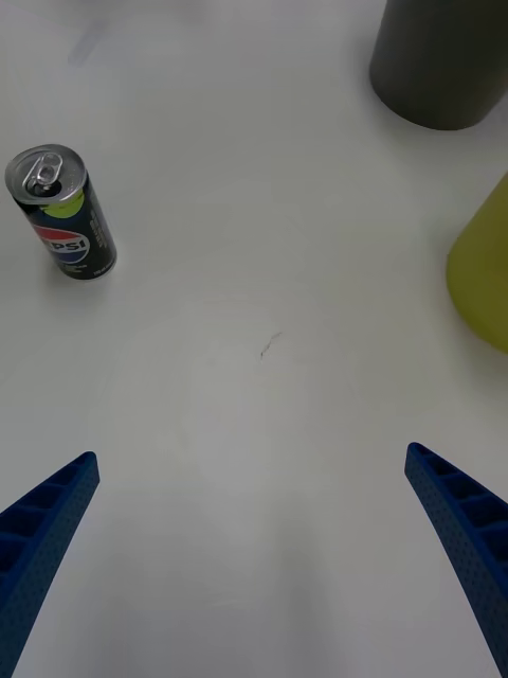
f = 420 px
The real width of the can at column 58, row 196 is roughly 50 mm.
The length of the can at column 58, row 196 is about 109 mm.
